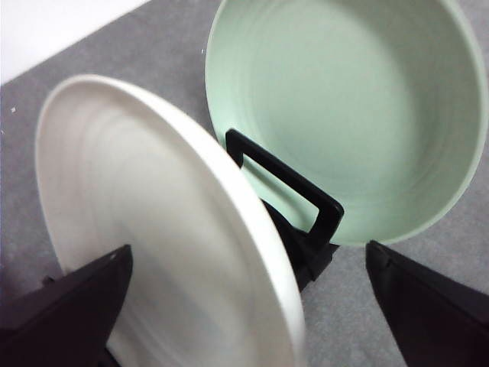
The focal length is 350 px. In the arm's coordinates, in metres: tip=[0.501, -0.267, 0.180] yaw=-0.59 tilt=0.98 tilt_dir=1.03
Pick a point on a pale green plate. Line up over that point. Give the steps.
Pale green plate: at (364, 92)
Going straight down, the gripper lands at: (249, 254)
Offset right in the picture ≈ 0.074 m
Offset up in the picture ≈ 0.127 m
Picture right, in the arm's axes = (cos(yaw), sin(yaw)) = (cos(-0.59), sin(-0.59)) = (0.831, -0.556)
Picture up, in the arm's axes = (-sin(yaw), cos(yaw)) = (0.556, 0.831)
Move = offset right * picture right + offset up * picture up = 0.074 * (0.831, -0.556) + 0.127 * (0.556, 0.831) = (0.132, 0.064) m
Goal = tip + move = (0.501, -0.267) + (0.132, 0.064) = (0.633, -0.203) m
Length of the move = sqrt(0.132^2 + 0.064^2) = 0.147 m
Lined up to begin with (within 0.02 m)? 0.147 >= 0.02, so no
